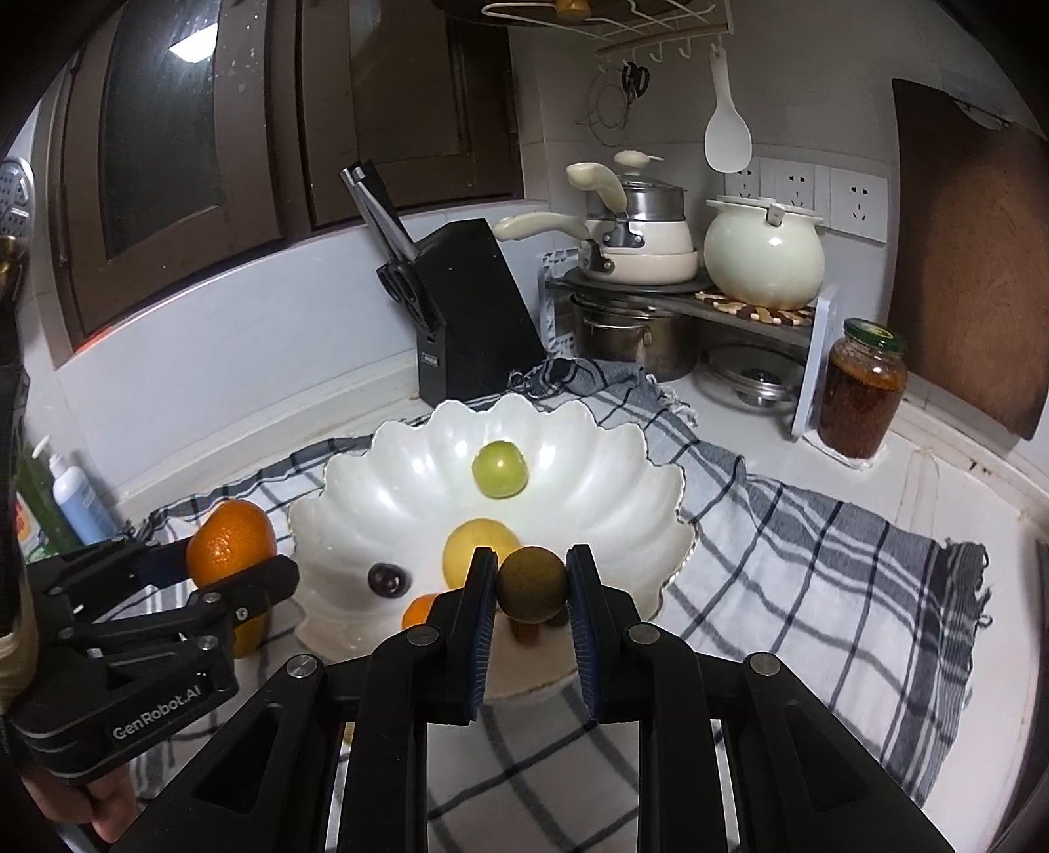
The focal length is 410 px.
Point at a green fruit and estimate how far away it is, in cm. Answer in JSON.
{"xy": [500, 469], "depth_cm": 33.4}
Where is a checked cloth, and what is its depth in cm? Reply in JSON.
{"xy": [846, 623], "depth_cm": 20.8}
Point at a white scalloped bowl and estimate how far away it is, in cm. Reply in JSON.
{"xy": [387, 504], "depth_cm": 34.0}
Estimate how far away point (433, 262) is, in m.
0.397
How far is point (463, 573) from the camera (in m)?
0.235
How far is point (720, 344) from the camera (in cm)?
52.0
